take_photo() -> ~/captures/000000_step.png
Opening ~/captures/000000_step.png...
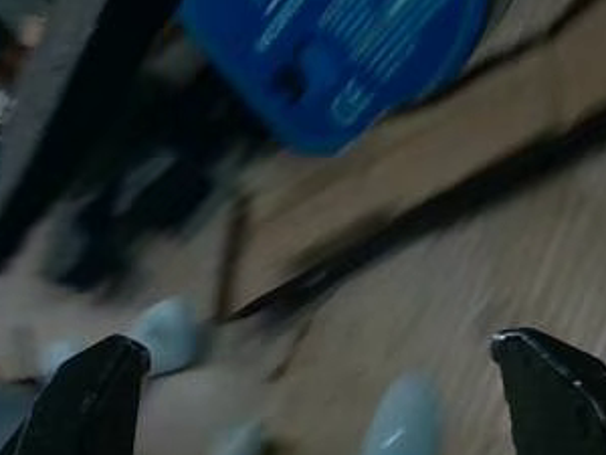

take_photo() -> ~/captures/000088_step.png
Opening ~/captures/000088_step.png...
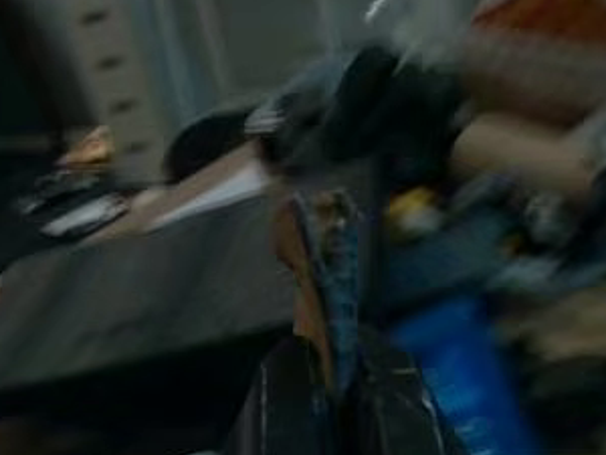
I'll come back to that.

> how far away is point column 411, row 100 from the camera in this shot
471 mm
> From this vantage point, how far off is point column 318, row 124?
471 mm
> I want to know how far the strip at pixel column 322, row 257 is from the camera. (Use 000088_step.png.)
104 mm
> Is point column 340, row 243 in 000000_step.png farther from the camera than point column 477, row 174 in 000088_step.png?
nope
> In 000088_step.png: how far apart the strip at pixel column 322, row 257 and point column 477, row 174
351 mm
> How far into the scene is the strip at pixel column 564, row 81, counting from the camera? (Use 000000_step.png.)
154 mm
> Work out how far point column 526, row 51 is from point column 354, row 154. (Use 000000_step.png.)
52 mm
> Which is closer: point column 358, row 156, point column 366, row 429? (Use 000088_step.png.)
point column 366, row 429
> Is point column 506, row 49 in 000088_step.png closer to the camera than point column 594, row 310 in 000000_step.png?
nope
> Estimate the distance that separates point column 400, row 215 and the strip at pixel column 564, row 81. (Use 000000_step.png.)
44 mm
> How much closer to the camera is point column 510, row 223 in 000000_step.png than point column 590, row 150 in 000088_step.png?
238 mm
